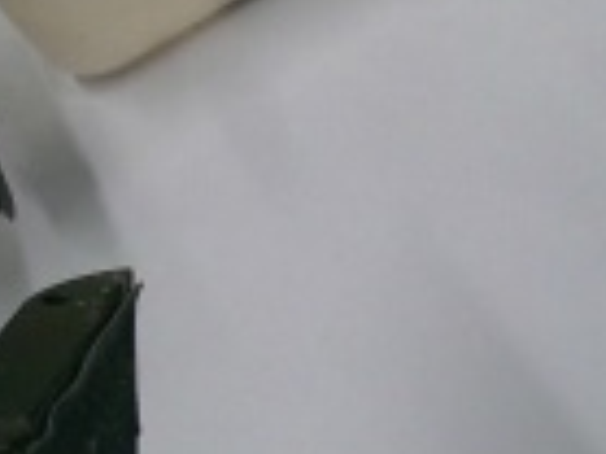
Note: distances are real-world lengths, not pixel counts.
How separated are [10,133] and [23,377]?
255 millimetres

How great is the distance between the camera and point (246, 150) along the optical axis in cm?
27.5

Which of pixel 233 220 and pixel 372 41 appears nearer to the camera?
pixel 233 220

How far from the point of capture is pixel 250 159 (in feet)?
0.891

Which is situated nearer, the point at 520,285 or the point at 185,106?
the point at 520,285

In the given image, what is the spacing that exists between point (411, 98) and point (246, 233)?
0.059 metres

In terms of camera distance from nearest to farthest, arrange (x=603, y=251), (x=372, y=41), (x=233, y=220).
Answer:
(x=603, y=251) < (x=233, y=220) < (x=372, y=41)

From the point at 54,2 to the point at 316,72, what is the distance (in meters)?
0.079

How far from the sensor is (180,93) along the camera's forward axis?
30.0 centimetres

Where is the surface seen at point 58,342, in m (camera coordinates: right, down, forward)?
(-0.022, 0.010, 0.084)

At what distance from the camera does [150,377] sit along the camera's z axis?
238mm

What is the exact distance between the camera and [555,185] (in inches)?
9.06

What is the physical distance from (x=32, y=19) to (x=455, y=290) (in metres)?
0.151

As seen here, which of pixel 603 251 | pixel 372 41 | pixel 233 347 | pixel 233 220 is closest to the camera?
pixel 603 251

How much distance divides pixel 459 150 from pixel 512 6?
0.176 ft

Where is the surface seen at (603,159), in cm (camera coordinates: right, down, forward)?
(7.3, -1.6, 23.0)

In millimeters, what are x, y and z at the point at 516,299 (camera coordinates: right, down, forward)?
(48, 16, 214)

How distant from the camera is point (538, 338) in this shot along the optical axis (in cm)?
20.7

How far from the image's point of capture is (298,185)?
0.260 m

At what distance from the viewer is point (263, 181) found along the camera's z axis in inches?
10.43

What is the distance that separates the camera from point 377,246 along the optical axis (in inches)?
9.34

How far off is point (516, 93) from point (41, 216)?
0.473ft
